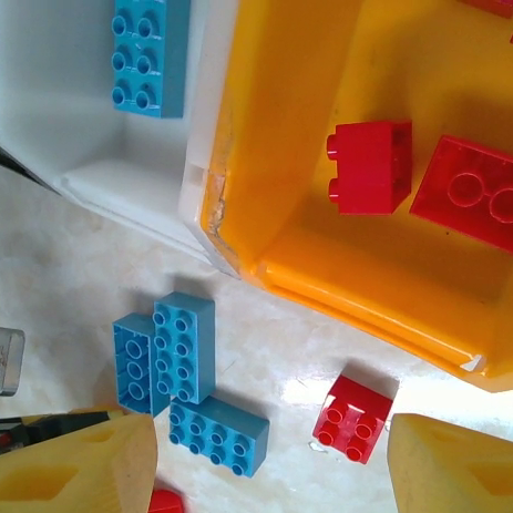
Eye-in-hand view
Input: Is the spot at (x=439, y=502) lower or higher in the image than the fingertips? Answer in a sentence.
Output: The spot at (x=439, y=502) is lower in the image.
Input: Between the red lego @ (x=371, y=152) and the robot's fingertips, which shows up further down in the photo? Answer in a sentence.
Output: In the photo, the robot's fingertips appear further down.
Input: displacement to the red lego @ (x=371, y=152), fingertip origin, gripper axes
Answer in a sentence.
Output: My fingers reach the red lego @ (x=371, y=152) once I move 35 millimetres right, 44 millimetres up and 86 millimetres forward.
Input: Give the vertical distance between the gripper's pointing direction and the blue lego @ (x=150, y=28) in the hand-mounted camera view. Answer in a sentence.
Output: On the wrist cam picture, the blue lego @ (x=150, y=28) is away from where the fingers aim, vertically, by 87 millimetres up.
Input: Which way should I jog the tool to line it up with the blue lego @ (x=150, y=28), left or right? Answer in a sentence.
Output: Aligning the TCP with the blue lego @ (x=150, y=28) requires a shift to the left.
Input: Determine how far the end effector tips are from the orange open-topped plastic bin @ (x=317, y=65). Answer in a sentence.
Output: Distance from the claw tips to the orange open-topped plastic bin is estimated at 141 millimetres.
